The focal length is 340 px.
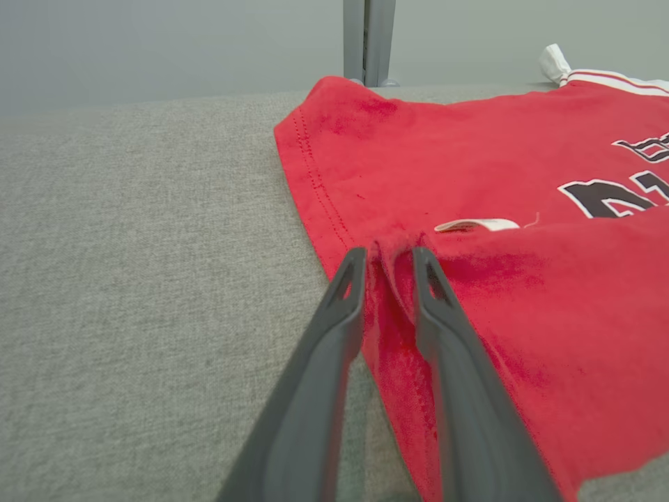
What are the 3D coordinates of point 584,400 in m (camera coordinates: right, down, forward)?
(0.084, 0.051, 0.104)

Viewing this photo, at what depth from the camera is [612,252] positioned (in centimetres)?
13.4

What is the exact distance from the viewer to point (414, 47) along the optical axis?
0.523 meters

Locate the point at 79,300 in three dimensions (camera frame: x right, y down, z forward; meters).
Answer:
(-0.100, 0.019, 0.145)

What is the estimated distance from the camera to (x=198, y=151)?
20.8cm

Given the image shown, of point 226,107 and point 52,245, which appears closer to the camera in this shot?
point 52,245

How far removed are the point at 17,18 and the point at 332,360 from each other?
590 mm

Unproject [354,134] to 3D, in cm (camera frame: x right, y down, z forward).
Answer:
(1.2, -6.9, 19.9)

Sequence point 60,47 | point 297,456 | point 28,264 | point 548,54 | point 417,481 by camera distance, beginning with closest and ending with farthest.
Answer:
point 297,456 < point 417,481 < point 28,264 < point 548,54 < point 60,47

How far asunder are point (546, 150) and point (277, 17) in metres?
0.423

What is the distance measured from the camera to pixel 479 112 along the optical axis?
0.764 feet

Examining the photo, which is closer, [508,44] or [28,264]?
[28,264]

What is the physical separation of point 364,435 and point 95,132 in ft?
0.791

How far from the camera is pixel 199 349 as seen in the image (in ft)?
0.428

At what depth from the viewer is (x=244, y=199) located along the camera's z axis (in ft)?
0.585

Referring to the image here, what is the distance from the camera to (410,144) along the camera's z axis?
204mm

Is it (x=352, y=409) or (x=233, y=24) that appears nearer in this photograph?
(x=352, y=409)

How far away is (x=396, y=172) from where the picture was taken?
18.4cm

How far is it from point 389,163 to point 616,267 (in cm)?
12.2

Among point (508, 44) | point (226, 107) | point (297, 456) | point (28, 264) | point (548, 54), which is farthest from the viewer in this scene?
point (508, 44)

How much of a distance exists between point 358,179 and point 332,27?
418 millimetres

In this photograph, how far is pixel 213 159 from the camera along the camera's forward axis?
20.3 cm

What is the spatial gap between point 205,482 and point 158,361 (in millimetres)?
44
